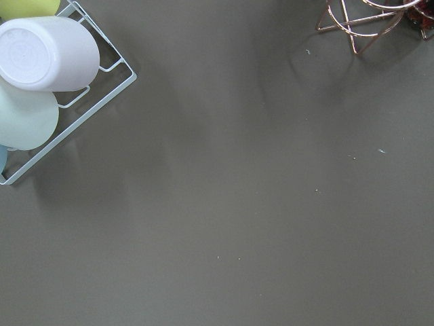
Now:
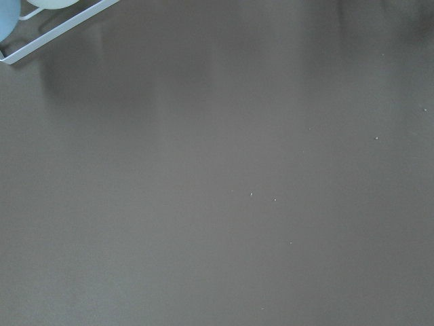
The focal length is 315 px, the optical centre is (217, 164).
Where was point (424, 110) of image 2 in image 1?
[354, 158]
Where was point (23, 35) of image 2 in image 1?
[17, 160]
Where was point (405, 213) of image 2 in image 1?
[358, 251]
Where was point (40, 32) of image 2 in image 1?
[30, 155]
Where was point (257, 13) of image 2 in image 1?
[195, 107]
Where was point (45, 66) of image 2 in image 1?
[37, 181]
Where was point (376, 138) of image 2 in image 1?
[316, 190]
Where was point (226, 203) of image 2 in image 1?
[198, 268]
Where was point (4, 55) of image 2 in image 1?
[5, 178]
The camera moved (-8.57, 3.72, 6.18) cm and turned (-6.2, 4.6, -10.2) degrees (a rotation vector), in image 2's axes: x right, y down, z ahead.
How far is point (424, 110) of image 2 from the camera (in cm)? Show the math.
Same point in image 1: (354, 158)
Lens distortion: small
Without the rotation = (354, 158) rotated by (6.2, -4.6, 10.2) degrees = (327, 146)
Disparity in x = 327 − 424 = -97 px
Pixels from centre = 327 − 217 = 110 px
Depth = (focal length × move right − pixels from centre × move ahead) ÷ disparity = (315 × (-8.57) − 110 × 6.18) ÷ (-97) = (-2699.55 − 679.8) ÷ (-97) = -3379.35 ÷ (-97) = 34.8 cm
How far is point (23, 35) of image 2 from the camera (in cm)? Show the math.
Same point in image 1: (17, 160)
Lens distortion: small
Without the rotation = (17, 160) rotated by (6.2, -4.6, 10.2) degrees = (-16, 84)
Disparity in y = 84 − 35 = 49 px
Pixels from centre = 84 − 164 = -80 px
Depth = (focal length × move down − pixels from centre × move ahead) ÷ disparity = (315 × 3.72 − (-80) × 6.18) ÷ 49 = (1171.8 − (-494.4)) ÷ 49 = 1666.2 ÷ 49 = 34.0 cm
